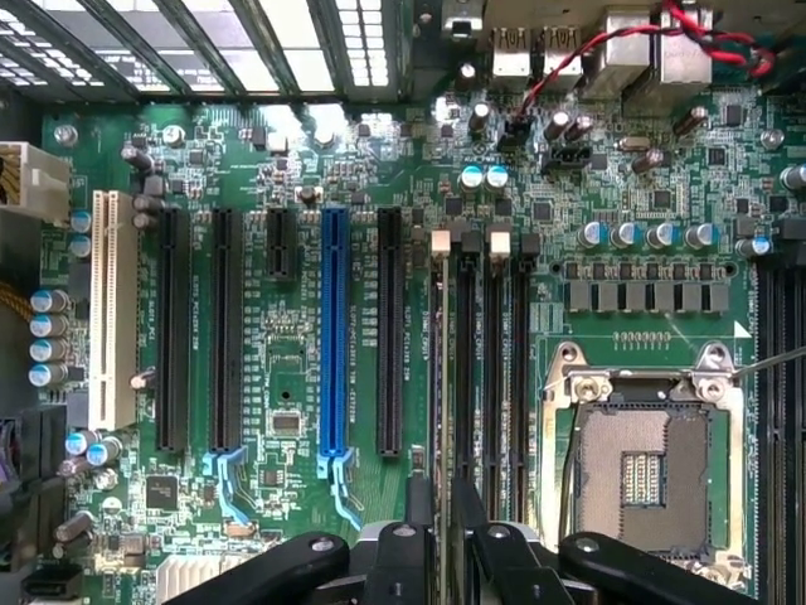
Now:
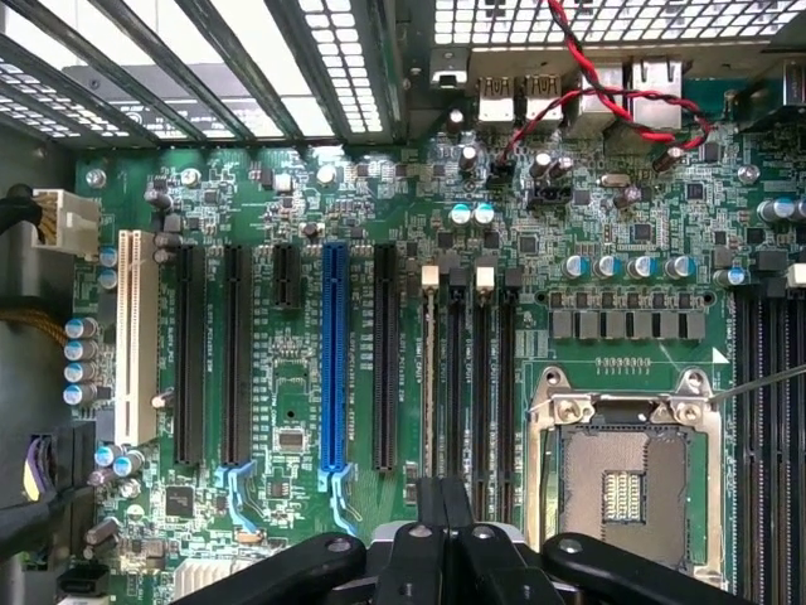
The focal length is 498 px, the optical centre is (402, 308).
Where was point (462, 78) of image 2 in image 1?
[477, 26]
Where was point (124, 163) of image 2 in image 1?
[97, 119]
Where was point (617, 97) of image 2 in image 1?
[645, 48]
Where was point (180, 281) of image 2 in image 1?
[163, 248]
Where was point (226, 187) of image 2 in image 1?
[213, 146]
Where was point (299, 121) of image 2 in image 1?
[297, 74]
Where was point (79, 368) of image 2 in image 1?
[48, 346]
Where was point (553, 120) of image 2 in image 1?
[572, 76]
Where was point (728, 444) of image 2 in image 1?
[750, 422]
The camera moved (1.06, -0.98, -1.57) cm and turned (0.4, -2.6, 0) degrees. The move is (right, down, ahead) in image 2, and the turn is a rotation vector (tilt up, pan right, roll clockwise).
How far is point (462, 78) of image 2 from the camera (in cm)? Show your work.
Same point in image 1: (477, 26)
Lens distortion: small
With the camera's turn undone = (477, 26) rotated by (-0.4, 2.6, 0) degrees = (500, 28)
Parallax in y = 28 - 78 = -50 px
Pixels from centre = 28 - 308 = -280 px
Depth = (focal length × move down - pixels from centre × move ahead) / parallax = (498 × (-0.98) - (-280) × (-1.57)) / (-50) = (-488.04 - 439.6) / (-50) = -927.64 / (-50) = 18.6 cm
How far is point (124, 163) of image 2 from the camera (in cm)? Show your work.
Same point in image 1: (97, 119)
Lens distortion: small
With the camera's turn undone = (97, 119) rotated by (-0.4, 2.6, 0) degrees = (128, 128)
Parallax in y = 128 - 163 = -35 px
Pixels from centre = 128 - 308 = -180 px
Depth = (focal length × move down - pixels from centre × move ahead) / parallax = (498 × (-0.98) - (-180) × (-1.57)) / (-35) = (-488.04 - 282.6) / (-35) = -770.64 / (-35) = 22.0 cm
